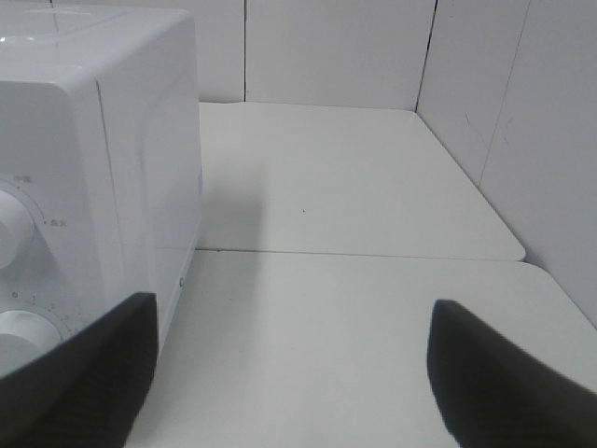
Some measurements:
Length of the straight line joining the microwave at (93,188) and the spot at pixel (371,284)?
A: 0.321m B: 0.531m
Answer: A
Guess how far the microwave at (93,188) is from the lens.
A: 0.326m B: 0.226m
Answer: B
Please determine whether the spot at pixel (371,284) is closer to the camera than the spot at pixel (32,183).
A: Yes B: No
Answer: B
Please compute the straight-line distance between the spot at pixel (532,221) and the spot at pixel (32,183).
A: 1.002m B: 0.526m
Answer: B
Please estimate how far the spot at pixel (325,190) lies from the spot at pixel (187,285).
A: 0.035m B: 0.135m C: 0.069m D: 0.265m
Answer: D
Depth estimate for the spot at pixel (325,190), please.
A: 0.415m B: 1.049m C: 0.660m
Answer: C
